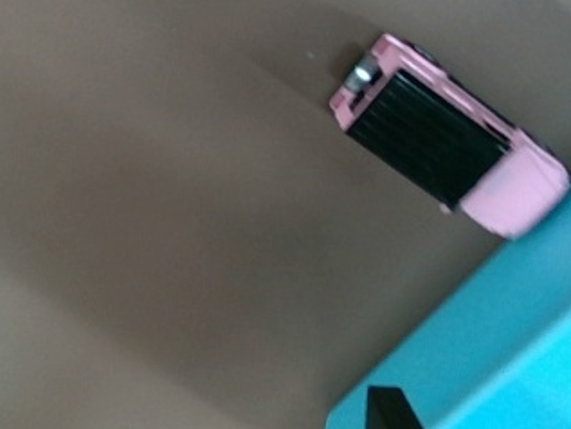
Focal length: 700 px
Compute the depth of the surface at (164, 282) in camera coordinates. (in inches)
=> 17.5 in
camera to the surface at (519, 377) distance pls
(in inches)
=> 18.0 in
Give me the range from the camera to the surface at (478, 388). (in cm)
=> 33.5 cm
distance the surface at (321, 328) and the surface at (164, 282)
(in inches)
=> 4.1 in
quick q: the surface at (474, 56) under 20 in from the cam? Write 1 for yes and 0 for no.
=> 1
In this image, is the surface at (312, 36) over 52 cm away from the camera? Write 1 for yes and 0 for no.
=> 0
